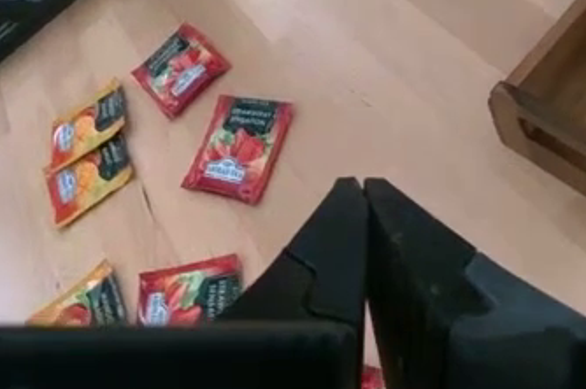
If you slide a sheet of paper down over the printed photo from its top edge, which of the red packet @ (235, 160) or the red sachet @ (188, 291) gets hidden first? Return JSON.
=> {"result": "the red packet"}
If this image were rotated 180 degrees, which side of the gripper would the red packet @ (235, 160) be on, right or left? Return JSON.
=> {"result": "right"}
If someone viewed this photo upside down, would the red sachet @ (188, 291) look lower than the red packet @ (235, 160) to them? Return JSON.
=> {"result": "no"}
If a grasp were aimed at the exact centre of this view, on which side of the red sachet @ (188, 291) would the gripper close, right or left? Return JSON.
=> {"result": "right"}
